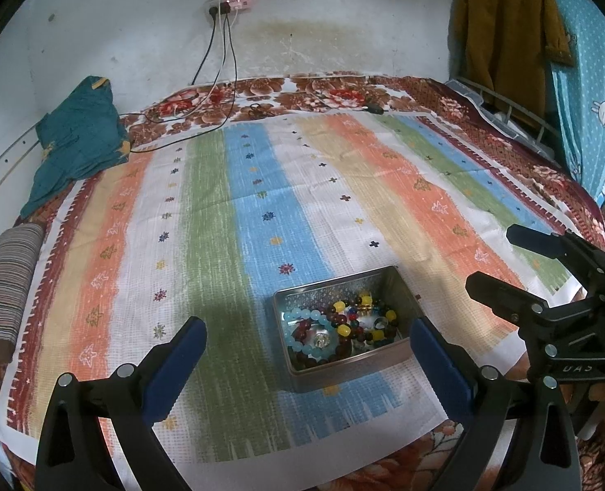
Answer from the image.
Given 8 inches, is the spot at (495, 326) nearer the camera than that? No
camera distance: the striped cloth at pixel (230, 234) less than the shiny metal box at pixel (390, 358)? No
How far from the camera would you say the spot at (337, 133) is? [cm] 66.5 centimeters
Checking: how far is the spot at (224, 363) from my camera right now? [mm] 251 millimeters
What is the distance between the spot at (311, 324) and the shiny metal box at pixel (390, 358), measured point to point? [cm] 9.7 centimeters
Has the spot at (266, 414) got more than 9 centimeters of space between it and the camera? Yes
